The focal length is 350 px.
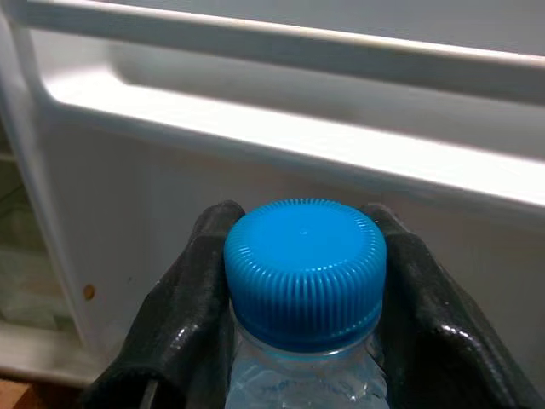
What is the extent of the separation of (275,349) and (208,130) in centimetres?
10.8

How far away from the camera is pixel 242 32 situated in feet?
0.414

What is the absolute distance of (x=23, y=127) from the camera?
0.185 metres

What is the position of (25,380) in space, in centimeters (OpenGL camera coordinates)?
(-46.3, -34.5, -65.0)

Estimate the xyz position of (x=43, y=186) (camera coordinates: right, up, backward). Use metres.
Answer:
(-0.135, 0.008, -0.204)

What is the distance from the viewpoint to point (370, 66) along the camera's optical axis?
0.386ft

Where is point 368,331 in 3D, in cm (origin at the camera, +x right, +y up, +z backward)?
(1.9, -2.5, -6.5)

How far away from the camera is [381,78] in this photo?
0.119 meters

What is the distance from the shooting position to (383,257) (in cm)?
6.6

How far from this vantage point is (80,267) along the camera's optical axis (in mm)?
244

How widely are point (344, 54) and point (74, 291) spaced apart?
9.65 inches

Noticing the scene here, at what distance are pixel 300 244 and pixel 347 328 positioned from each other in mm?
17

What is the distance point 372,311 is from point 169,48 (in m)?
0.130

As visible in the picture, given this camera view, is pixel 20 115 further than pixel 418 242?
Yes

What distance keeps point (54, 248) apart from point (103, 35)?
0.486ft

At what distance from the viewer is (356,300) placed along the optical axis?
60mm

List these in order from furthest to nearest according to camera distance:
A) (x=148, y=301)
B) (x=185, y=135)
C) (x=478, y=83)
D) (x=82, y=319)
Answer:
(x=82, y=319), (x=185, y=135), (x=478, y=83), (x=148, y=301)

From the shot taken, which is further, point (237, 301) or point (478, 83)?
point (478, 83)

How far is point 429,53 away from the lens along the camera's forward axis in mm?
108

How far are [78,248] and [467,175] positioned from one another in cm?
23.6

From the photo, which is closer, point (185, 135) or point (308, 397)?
point (308, 397)

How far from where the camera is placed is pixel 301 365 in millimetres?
65

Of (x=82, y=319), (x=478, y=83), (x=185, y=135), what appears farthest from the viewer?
(x=82, y=319)
